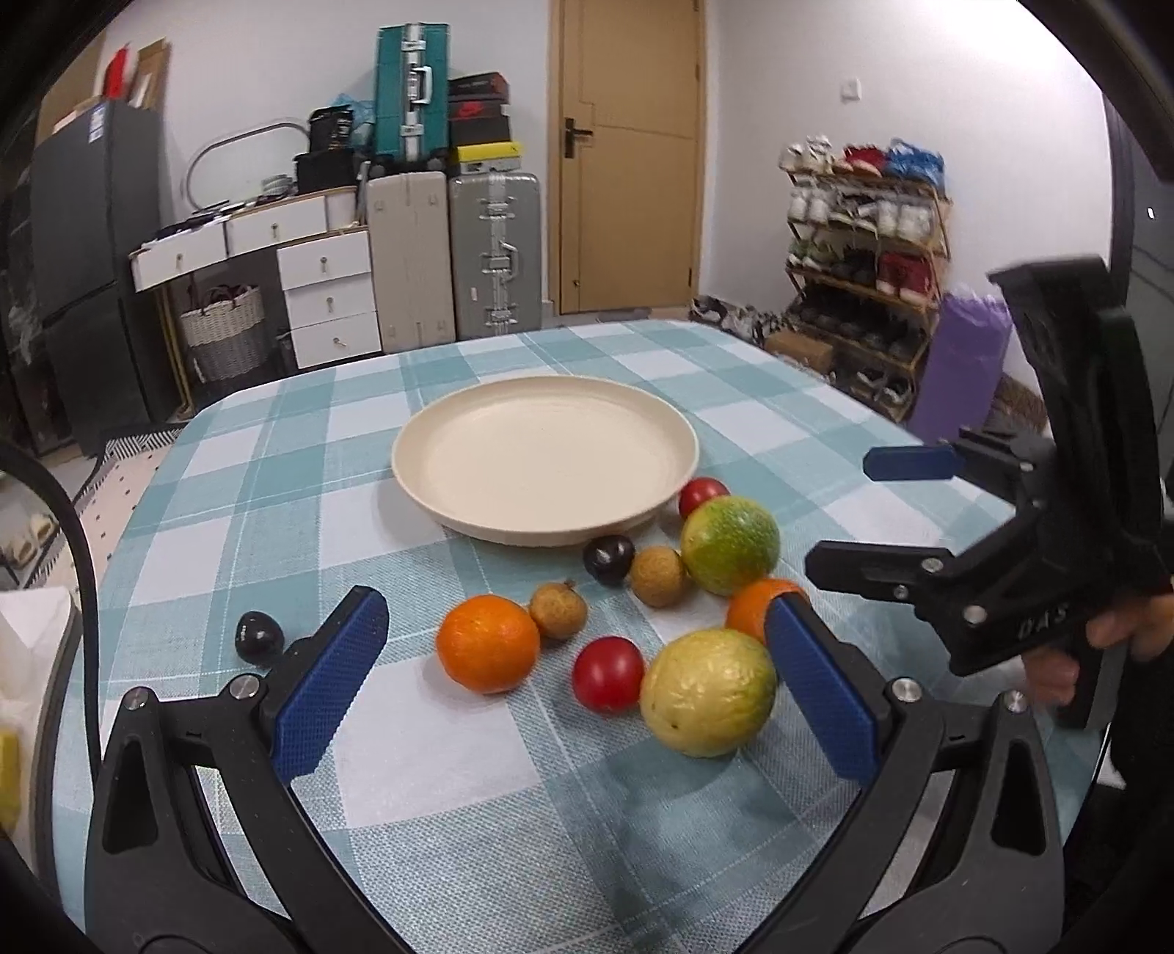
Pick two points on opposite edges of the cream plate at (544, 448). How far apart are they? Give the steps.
Physical size ≈ 22.1 cm
Edge pixels: (391, 460), (698, 460)
Size in pixels = 698 − 391 = 307 px
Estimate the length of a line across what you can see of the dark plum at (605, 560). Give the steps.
Physical size ≈ 2.9 cm
Edge pixels: (597, 581), (617, 535)
Size in pixels = √((617 − 597)² + (581 − 535)²) = 50 px
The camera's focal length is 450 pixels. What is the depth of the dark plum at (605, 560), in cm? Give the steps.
Distance from the camera = focal length × physical size / size in pixels = 450 × 2.9 / 50 = 26.1 cm
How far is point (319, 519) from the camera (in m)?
0.296
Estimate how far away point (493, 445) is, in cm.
37.1
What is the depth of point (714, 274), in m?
2.789
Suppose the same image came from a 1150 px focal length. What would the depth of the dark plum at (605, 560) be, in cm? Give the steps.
Distance from the camera = focal length × physical size / size in pixels = 1150 × 2.9 / 50 = 66.7 cm
